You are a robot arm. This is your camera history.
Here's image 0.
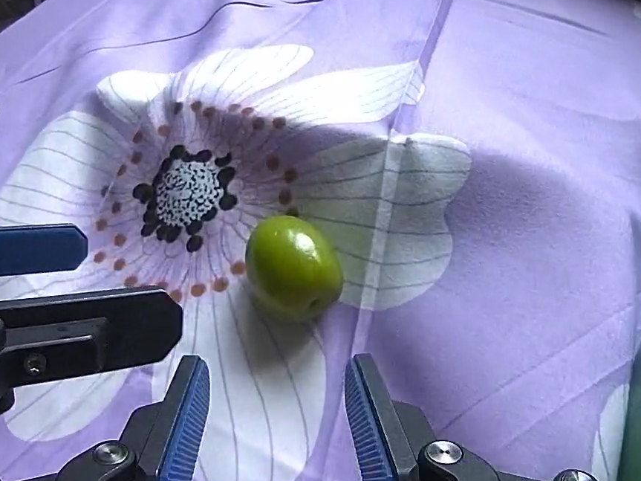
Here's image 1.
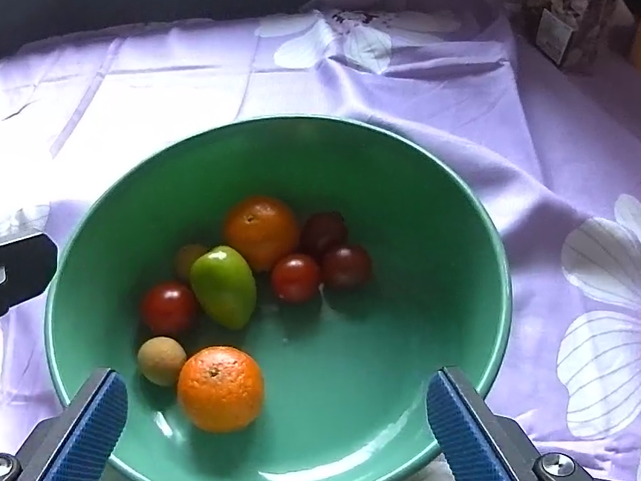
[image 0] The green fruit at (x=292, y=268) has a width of 0.032 m.
